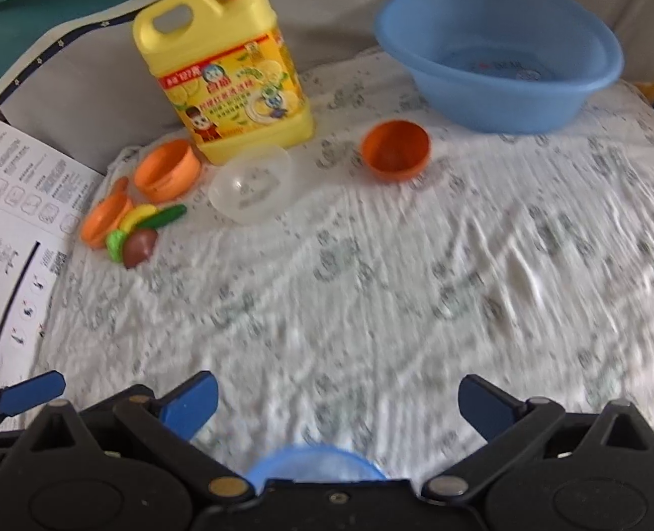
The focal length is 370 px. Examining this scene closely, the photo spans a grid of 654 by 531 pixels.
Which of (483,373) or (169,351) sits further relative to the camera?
(169,351)

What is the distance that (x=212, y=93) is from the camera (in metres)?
0.368

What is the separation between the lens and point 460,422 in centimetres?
22.0

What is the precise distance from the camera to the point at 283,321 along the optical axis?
0.306 metres

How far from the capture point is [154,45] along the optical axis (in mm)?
323

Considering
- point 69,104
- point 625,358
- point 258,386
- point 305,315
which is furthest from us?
point 69,104

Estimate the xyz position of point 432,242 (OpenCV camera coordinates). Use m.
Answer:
(0.088, -0.020, 0.305)

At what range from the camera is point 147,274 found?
0.390m

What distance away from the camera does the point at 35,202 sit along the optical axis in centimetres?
52.2

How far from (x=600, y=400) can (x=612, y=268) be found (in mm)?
111

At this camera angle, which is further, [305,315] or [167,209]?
[167,209]

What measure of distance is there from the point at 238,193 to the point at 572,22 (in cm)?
46.2

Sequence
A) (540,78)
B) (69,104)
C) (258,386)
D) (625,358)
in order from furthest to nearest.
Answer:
(69,104), (540,78), (258,386), (625,358)

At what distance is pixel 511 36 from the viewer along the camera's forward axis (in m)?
0.397

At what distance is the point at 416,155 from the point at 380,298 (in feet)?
0.483

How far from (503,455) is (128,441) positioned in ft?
0.270

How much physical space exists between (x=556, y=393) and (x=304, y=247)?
9.54 inches

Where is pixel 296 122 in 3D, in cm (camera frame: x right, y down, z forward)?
(-3.6, -16.6, 41.0)

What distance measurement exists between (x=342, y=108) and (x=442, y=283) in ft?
0.903

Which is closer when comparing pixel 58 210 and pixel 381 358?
pixel 381 358

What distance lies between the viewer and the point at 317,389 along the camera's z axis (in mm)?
264

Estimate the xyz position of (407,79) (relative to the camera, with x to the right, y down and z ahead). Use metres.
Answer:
(0.101, -0.241, 0.432)

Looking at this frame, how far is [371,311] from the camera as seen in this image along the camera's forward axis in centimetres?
28.8
